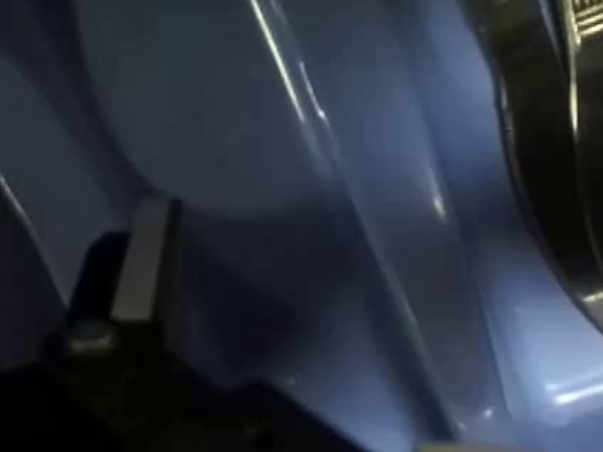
1. Camera-to-spot at (128, 407) range?
(A) 4 in
(B) 2 in
(A) 4 in
2. In this photo, does the spot at (97, 353) lie less than 10 in from the point the shot was taken from?
(A) No
(B) Yes
(B) Yes
3. From the spot at (324, 185), how far is the spot at (128, 407)?
(A) 3 in
(B) 5 in
(C) 2 in
(B) 5 in
